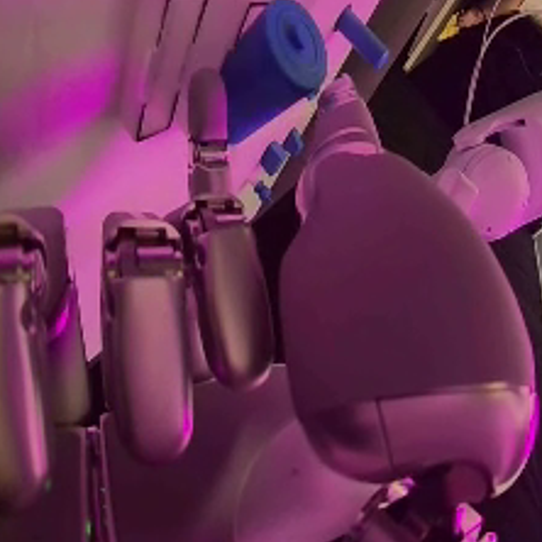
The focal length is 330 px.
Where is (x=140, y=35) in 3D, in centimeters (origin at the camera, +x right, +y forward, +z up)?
(-4.5, 9.2, 6.1)

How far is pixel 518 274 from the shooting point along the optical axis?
2124 mm

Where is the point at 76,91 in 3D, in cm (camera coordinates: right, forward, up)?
(-6.8, 9.3, 4.6)

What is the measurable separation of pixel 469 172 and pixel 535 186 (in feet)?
0.309

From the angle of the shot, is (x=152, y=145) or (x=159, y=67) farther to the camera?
(x=152, y=145)

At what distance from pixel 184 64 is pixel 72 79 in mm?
42

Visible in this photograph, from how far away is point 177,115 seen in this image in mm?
130

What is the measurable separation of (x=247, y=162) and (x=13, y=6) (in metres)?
0.230

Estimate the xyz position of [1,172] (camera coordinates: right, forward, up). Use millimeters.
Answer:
(-93, 88, 22)

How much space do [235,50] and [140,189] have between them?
0.095m

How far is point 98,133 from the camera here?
0.117 metres

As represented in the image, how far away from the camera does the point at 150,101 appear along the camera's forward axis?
0.111 m

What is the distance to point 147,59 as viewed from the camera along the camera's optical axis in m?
0.095

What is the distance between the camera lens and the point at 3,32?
0.058m

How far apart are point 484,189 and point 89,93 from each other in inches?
13.53

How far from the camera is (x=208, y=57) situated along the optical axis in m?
0.112

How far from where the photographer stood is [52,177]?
111 mm

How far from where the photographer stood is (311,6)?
0.165 m

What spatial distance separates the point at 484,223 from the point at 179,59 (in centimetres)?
32.5
